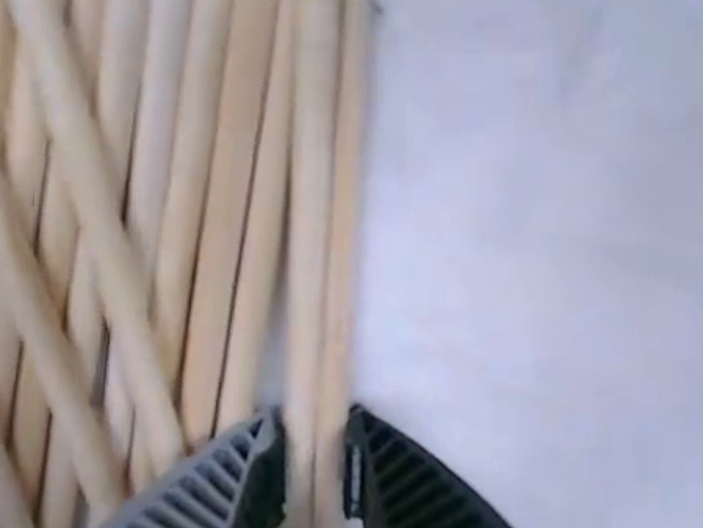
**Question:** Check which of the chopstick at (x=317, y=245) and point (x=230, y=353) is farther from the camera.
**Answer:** That's point (x=230, y=353).

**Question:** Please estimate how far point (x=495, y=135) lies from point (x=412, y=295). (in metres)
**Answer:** Approximately 0.028 metres.

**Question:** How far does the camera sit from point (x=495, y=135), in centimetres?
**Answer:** I'd estimate 10.8 centimetres.

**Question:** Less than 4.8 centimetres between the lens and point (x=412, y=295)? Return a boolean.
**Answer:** False

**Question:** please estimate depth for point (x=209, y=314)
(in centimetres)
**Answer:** The depth is 14.0 centimetres.

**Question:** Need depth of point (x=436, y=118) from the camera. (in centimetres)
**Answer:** Point (x=436, y=118) sits about 10.8 centimetres away.

